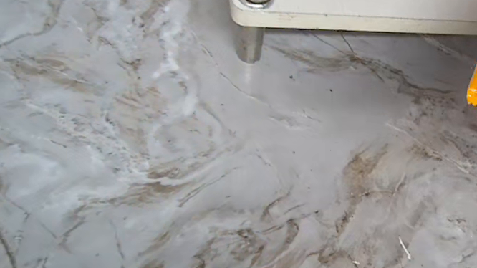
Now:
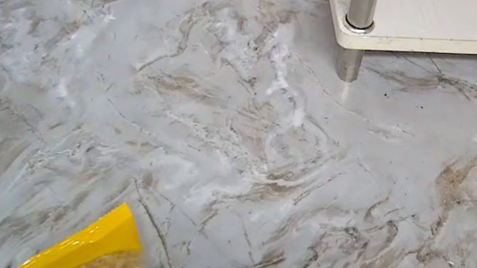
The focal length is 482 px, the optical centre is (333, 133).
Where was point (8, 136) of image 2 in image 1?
out of view
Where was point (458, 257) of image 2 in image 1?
[364, 256]
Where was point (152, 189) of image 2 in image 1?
[1, 196]
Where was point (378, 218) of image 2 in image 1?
[277, 217]
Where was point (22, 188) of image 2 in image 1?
out of view
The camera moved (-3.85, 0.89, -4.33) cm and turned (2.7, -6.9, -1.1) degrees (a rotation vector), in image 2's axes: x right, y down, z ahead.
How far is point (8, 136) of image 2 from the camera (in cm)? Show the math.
Same point in image 1: out of view, so can't triangulate
Depth by eye ≈ 40.5 cm
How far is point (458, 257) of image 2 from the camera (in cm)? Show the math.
Same point in image 1: (364, 256)
Lens distortion: small, but non-square pixels can throw off triangulation
Depth by eye ≈ 40.2 cm
